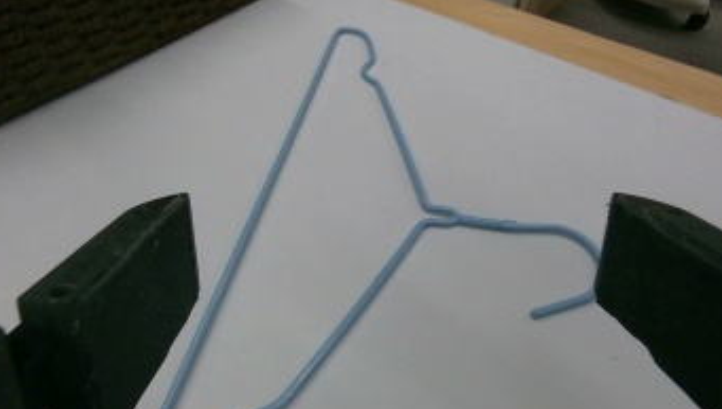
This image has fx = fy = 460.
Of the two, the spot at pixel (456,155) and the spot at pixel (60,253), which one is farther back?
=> the spot at pixel (456,155)
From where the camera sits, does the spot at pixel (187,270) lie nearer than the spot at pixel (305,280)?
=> yes
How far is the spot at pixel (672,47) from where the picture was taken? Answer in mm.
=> 1439 millimeters
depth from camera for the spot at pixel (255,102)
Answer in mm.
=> 343 millimeters
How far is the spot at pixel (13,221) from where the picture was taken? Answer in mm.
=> 271 millimeters
